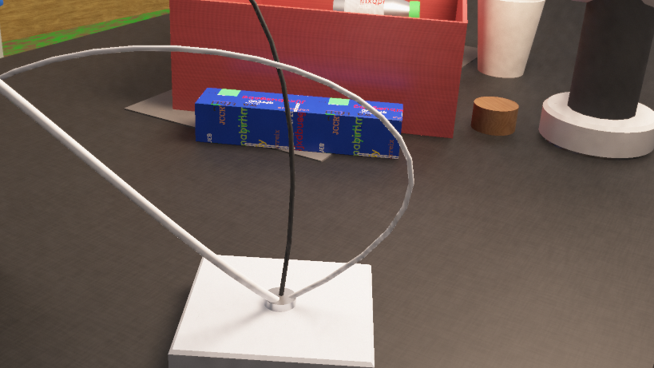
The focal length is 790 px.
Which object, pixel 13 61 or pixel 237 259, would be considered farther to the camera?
pixel 13 61

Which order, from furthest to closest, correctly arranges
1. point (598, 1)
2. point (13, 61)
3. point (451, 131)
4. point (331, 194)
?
point (13, 61) > point (451, 131) > point (598, 1) > point (331, 194)

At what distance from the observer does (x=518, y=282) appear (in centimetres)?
56.7

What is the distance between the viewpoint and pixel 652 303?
0.55 metres

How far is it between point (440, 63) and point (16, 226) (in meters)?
0.42

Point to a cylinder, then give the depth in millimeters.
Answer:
[494, 116], 824 millimeters

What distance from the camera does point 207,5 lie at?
0.80 metres

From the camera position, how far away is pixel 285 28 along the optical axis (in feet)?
2.60

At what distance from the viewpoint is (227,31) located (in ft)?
2.64

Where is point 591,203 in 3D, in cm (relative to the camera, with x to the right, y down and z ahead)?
(23.2, 1.8, 69.2)

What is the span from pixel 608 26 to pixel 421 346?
424 mm

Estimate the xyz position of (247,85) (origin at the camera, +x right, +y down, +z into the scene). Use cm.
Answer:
(-8.3, -10.4, 82.5)

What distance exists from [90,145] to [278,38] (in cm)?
21.3

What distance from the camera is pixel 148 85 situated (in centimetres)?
92.2

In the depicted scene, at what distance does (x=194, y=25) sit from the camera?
2.648 ft

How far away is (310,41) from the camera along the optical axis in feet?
2.61

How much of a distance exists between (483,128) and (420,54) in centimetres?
11.3

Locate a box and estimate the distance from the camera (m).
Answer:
(309,120), 0.748 m

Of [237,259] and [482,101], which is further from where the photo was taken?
[482,101]

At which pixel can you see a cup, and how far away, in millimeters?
(506, 29), 992 millimeters
